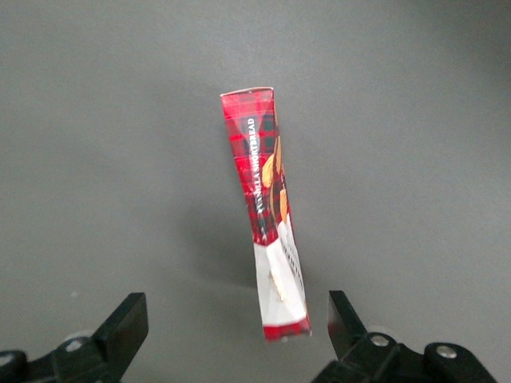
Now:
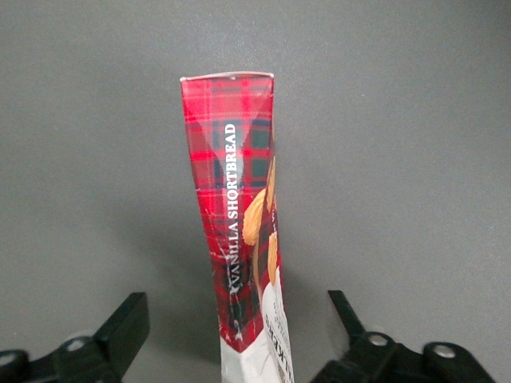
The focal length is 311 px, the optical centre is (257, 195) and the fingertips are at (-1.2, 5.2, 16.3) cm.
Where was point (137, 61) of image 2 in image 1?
[180, 78]
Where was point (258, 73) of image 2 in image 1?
[264, 87]
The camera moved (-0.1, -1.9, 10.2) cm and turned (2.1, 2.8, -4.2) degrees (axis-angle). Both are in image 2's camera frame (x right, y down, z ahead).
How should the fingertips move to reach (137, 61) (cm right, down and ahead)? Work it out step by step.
Same point in image 1: (180, 78)
Lens distortion: small
Without the rotation = (180, 78) rotated by (-2.1, -2.8, 4.2) degrees = (173, 84)
Parallax in x = 173 − 137 = 36 px
Pixels from centre = 173 − 257 = -84 px
Depth = (focal length × move right − pixels from centre × move ahead) / parallax = (311 × (-0.1) − (-84) × 10.2) / 36 = (-31.1 − (-856.8)) / 36 = 825.7 / 36 = 22.9 cm
Right of the camera = (x − centre x) × depth / focal length = (137 − 257) × 22.9 / 311 = -8.8 cm
Down from the camera = (y − centre y) × depth / focal length = (61 − 195) × 22.9 / 311 = -9.9 cm
From the fingertips = (right, down, depth) − fingertips = (-8.8, -9.9, 22.9) − (-1.2, 5.2, 16.3) = (-7.6, -15.1, 6.6) cm
Between the fingers? no
